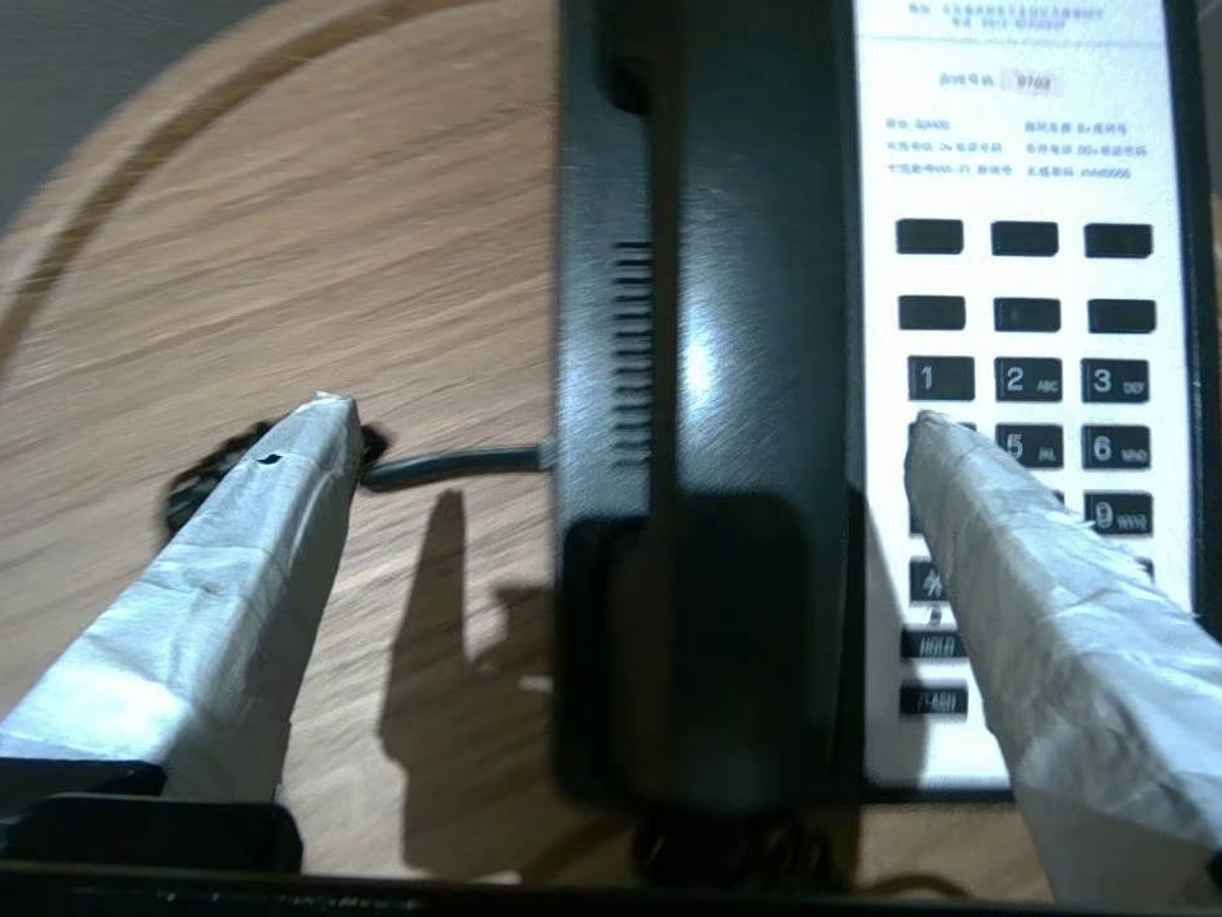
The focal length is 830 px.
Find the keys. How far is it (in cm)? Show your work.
Position in the image: (1025, 381)
Endpoints: (996, 380), (1060, 380)
Span in the image = 1060 − 996 = 64 px
Actual span ≈ 1.5 cm
Distance from the camera = focal length × actual span / span in the image = 830 × 1.5 / 64 = 19.5 cm
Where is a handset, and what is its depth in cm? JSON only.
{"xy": [745, 419], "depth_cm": 16.3}
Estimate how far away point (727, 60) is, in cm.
16.7
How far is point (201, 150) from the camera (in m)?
0.22
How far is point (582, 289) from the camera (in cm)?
17.4
